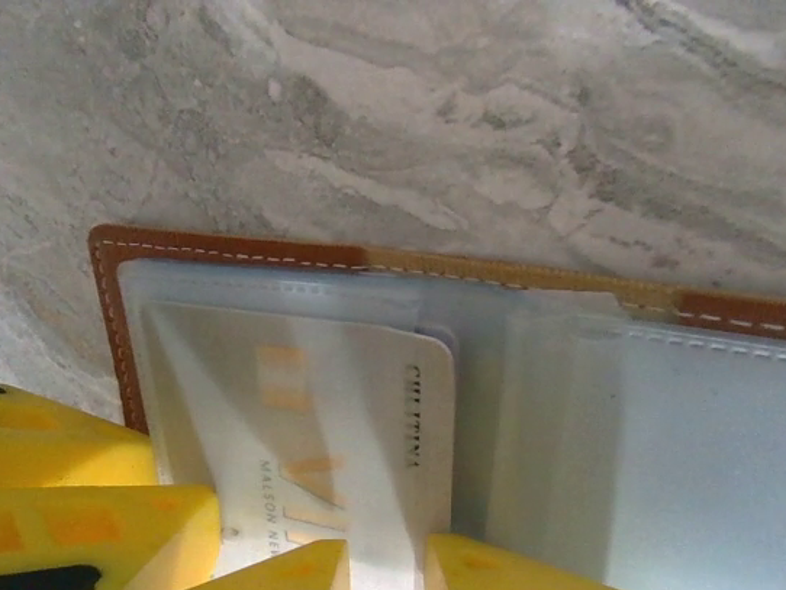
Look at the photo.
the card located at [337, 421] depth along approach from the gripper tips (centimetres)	0.8
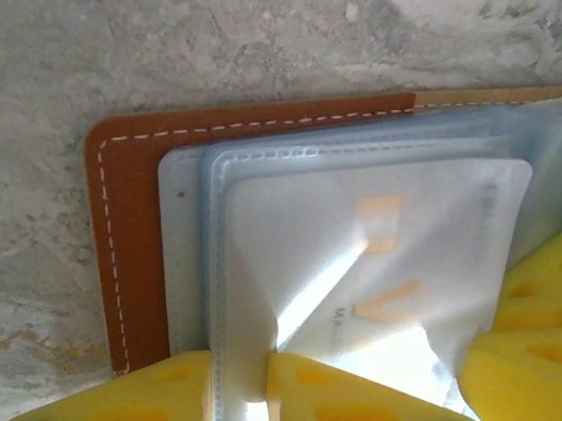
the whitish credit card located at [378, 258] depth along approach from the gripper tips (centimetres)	0.6
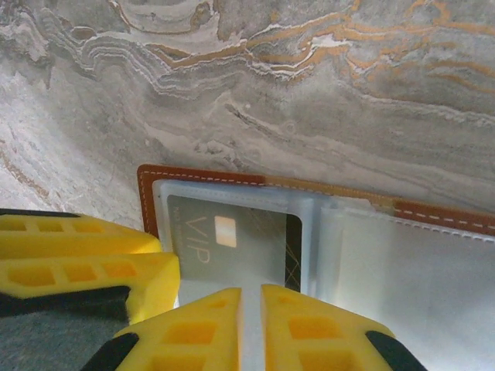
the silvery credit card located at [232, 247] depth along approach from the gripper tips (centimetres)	1.8
